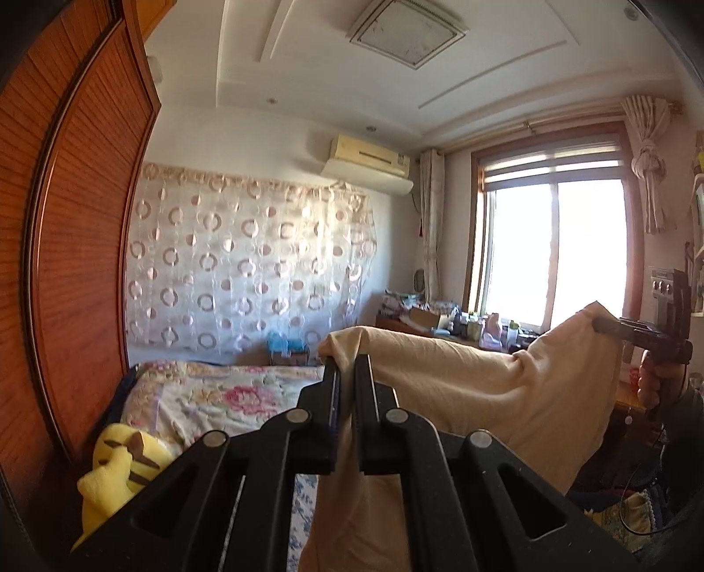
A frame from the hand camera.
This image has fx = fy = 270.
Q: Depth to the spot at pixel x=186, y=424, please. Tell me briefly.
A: Roughly 83cm from the viewpoint.
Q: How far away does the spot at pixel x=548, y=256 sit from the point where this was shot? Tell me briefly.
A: 162cm.
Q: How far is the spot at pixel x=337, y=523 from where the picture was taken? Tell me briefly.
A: Somewhere near 9cm.
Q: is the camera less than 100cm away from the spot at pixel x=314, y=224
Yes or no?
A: No.
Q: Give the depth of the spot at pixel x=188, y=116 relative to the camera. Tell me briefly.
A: Roughly 165cm.
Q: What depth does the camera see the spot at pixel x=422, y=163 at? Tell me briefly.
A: Approximately 249cm.
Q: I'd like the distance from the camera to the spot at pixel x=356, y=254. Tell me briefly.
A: Close to 248cm.
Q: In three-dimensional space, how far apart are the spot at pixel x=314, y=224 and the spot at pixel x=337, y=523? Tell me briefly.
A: It's about 232cm.
